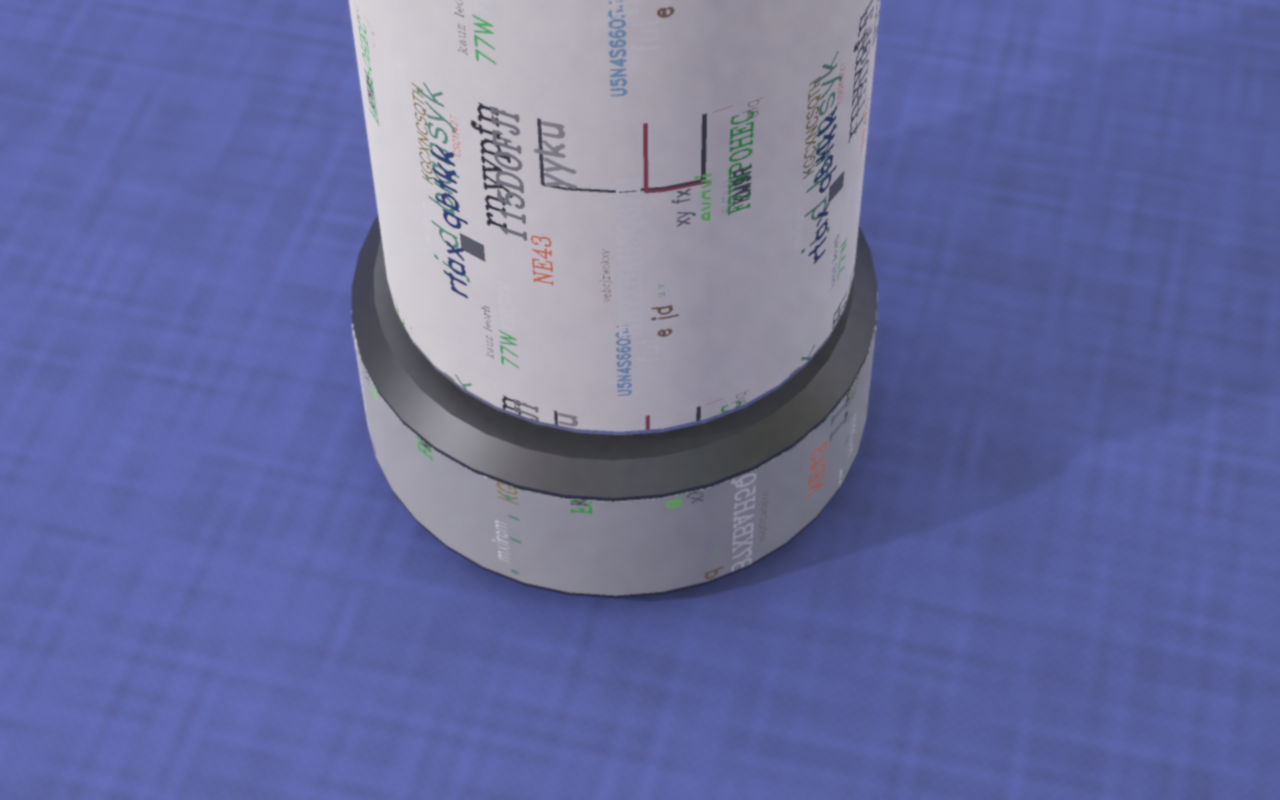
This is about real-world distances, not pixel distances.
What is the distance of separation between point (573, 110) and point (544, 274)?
3.3cm

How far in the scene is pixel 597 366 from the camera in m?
0.335

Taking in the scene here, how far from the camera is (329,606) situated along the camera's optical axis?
375 mm

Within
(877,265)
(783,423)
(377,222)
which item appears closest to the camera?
(783,423)

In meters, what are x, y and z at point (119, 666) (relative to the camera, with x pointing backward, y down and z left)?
(-0.369, 0.042, 0.082)

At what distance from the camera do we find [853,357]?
365 millimetres

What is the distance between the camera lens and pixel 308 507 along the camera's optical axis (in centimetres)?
38.8

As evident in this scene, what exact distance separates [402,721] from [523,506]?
39mm

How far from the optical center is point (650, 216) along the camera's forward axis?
311 mm

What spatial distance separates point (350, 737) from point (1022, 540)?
0.114 m

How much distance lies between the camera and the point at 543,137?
0.300 metres

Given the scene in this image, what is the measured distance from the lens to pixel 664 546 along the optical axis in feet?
1.184

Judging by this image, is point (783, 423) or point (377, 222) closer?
point (783, 423)

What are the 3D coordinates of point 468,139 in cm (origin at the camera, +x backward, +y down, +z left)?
(-30.6, -3.4, 2.3)

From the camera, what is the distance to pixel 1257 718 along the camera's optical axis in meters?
0.361

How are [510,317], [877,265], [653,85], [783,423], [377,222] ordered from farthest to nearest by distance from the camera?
[877,265] > [377,222] > [783,423] > [510,317] > [653,85]

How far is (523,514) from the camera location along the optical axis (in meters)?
0.357

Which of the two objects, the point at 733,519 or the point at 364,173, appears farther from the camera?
the point at 364,173

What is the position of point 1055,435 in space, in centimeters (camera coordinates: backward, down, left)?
(-39.6, 0.6, -7.1)

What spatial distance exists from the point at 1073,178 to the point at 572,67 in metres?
0.169

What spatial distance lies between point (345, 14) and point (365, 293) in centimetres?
11.0

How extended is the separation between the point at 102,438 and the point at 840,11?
0.162 m

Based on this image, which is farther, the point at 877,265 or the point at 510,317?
the point at 877,265
